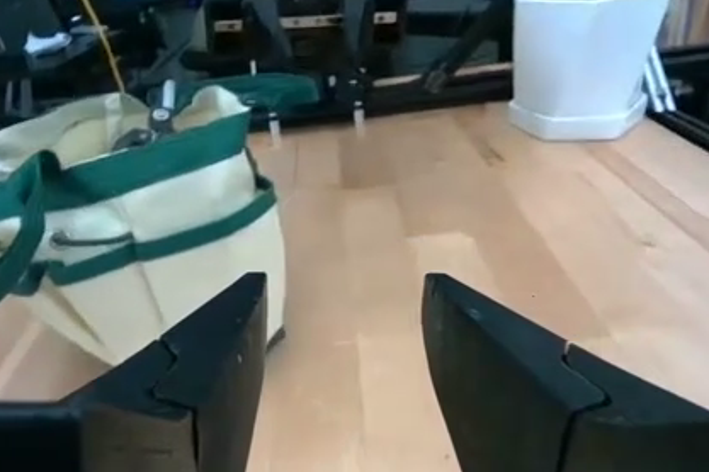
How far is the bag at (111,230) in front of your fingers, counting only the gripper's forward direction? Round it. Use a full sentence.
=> Only counting the approach direction, the bag at (111,230) is forward of the fingertip plane by 15 centimetres.
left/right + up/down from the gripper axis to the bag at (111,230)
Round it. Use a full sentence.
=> In the gripper's frame, pointing the fingers straight at the bag at (111,230) calls for a shift of 10 centimetres to the left and 5 centimetres down.
